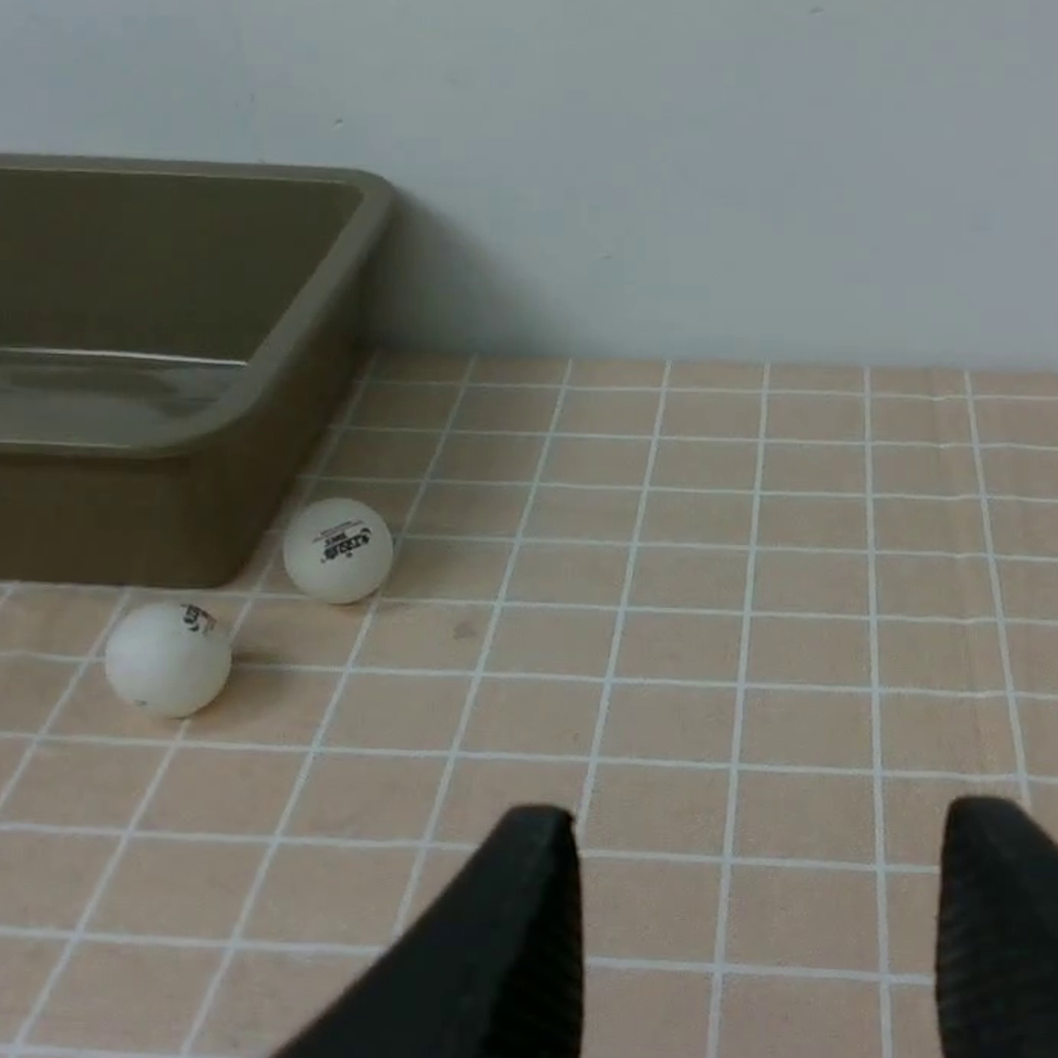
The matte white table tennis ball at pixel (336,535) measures 39mm across.
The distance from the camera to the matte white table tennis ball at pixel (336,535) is 511mm.
